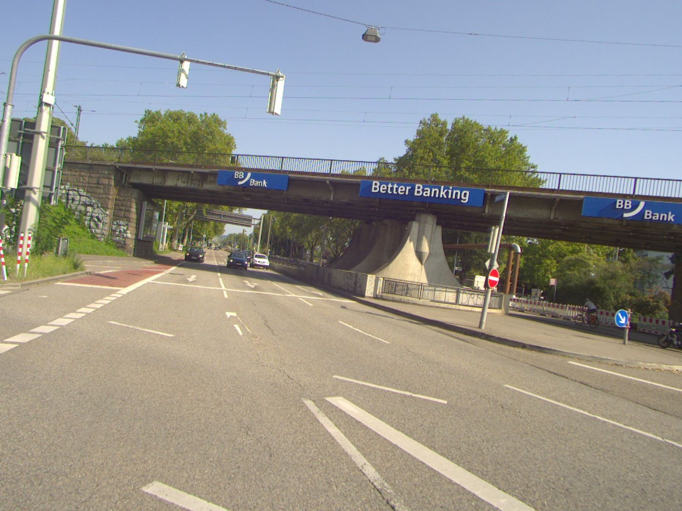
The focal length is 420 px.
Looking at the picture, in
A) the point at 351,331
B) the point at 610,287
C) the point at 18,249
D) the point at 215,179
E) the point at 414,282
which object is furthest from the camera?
the point at 610,287

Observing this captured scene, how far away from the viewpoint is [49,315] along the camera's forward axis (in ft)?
24.3

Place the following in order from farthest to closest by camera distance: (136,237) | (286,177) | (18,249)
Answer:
1. (136,237)
2. (286,177)
3. (18,249)

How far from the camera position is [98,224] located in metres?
30.0

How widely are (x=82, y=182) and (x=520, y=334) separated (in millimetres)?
31126

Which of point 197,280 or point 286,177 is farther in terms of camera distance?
point 286,177

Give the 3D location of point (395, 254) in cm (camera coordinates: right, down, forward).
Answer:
(357, -8, 2767)

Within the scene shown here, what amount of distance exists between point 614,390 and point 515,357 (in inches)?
98.9

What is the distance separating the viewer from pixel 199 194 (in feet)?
102

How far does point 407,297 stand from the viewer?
19.8 m

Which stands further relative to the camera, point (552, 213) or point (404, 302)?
point (552, 213)

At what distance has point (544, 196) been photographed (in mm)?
21079

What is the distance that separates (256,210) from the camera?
119ft

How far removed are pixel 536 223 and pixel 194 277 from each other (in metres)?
18.9

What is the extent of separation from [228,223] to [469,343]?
63.4 m

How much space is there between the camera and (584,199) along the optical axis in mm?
20525

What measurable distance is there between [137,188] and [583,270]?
38390mm

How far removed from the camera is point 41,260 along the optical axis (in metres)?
13.3

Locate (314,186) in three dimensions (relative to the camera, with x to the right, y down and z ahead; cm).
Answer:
(-164, -414, 2624)

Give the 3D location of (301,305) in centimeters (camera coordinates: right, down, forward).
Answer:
(-140, 171, 1476)

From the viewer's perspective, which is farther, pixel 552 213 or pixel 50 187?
pixel 552 213

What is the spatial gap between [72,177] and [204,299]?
25025 mm

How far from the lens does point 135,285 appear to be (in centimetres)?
1413
